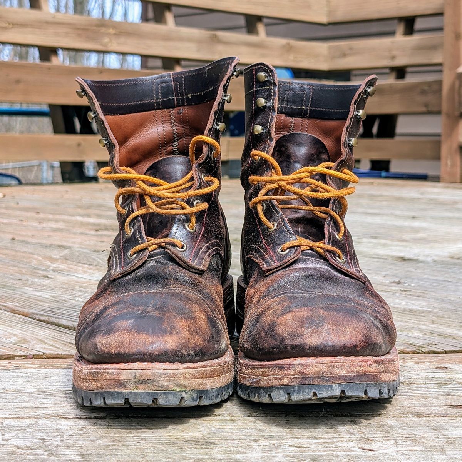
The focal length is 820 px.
Q: Do you think the boot toe cap near column 317, row 327 or the boot shaft near column 165, row 157 is closer to the camera? Tell me briefly.
A: The boot toe cap is in front.
Q: How far is the distressed leather boot near column 162, row 246 from where the picture was taken (metres)? Tell me briefly.
A: Estimated at 0.637 m.
Q: Could you estimate how much farther the point at column 56, row 317 is from the camera than the point at column 270, row 184 (metres)? Tell me briefly.
A: 0.103 m more distance.
Q: What is the distance between the camera and the point at column 280, row 132 (metres)? Tell me briefly.
A: It's about 0.702 m away.
